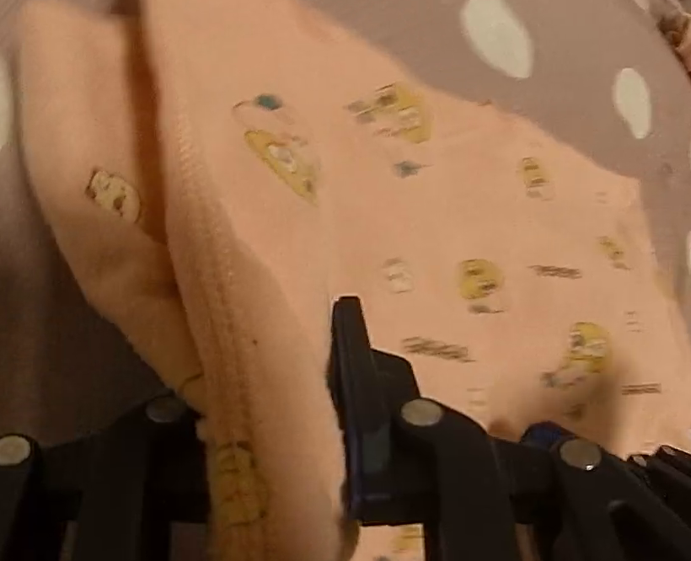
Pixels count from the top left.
The spot at [343, 400] sits 0.089 meters from the camera.
From the lens, the spot at [193, 496] is about 0.075 meters away.
The estimated distance from the spot at [278, 542] to the spot at [574, 462] is 0.046 meters.
Relative to the camera, the spot at [563, 379] sits at a depth of 0.210 meters.
From the viewpoint of this photo, the spot at [468, 36] is 0.286 meters away.
